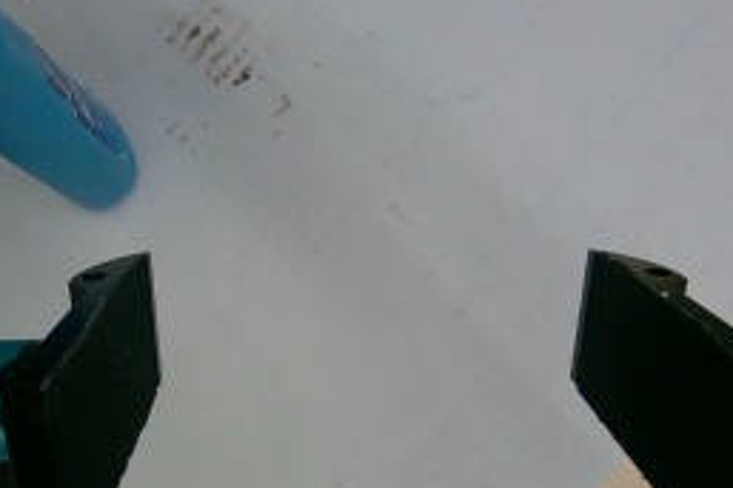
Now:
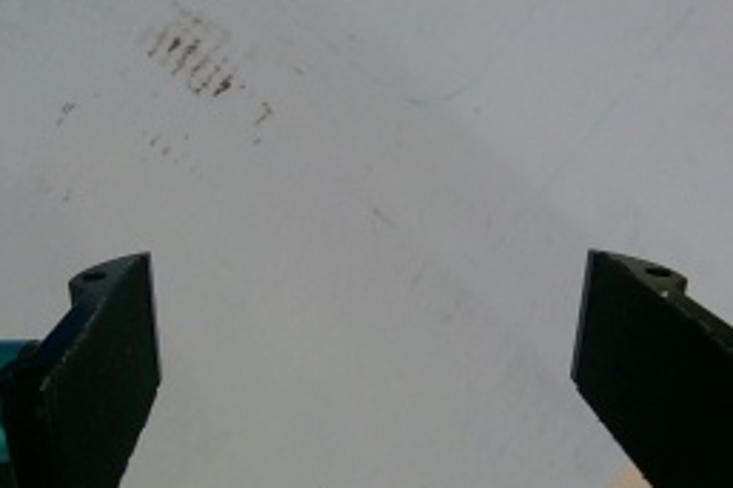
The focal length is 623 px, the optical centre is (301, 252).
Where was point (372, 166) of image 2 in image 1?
[388, 163]
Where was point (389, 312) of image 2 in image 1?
[402, 305]
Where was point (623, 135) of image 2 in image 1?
[629, 143]
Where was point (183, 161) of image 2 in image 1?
[201, 149]
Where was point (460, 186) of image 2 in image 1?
[473, 186]
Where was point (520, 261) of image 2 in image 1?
[529, 260]
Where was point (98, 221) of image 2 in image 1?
[114, 206]
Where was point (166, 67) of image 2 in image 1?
[186, 54]
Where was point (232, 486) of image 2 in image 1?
[245, 471]
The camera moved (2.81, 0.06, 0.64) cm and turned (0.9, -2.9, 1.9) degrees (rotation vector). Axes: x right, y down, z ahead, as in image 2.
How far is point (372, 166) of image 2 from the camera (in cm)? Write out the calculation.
In image 1: (388, 163)
Lens distortion: small
With the camera's turn undone = (388, 163) rotated by (-0.9, 2.9, -1.9) degrees = (417, 169)
Disparity in x = 417 - 372 = 45 px
Pixels from centre = 417 - 301 = 116 px
Depth = (focal length * move right - pixels from centre * move ahead) / disparity = (623 * 2.81 - 116 * 0.64) / 45 = (1750.63 - 74.24) / 45 = 1676.39 / 45 = 37.3 cm
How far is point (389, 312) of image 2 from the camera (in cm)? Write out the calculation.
In image 1: (402, 305)
Lens distortion: small
With the camera's turn undone = (402, 305) rotated by (-0.9, 2.9, -1.9) degrees = (437, 311)
Disparity in x = 437 - 389 = 48 px
Pixels from centre = 437 - 301 = 136 px
Depth = (focal length * move right - pixels from centre * move ahead) / disparity = (623 * 2.81 - 136 * 0.64) / 48 = (1750.63 - 87.04) / 48 = 1663.59 / 48 = 34.7 cm
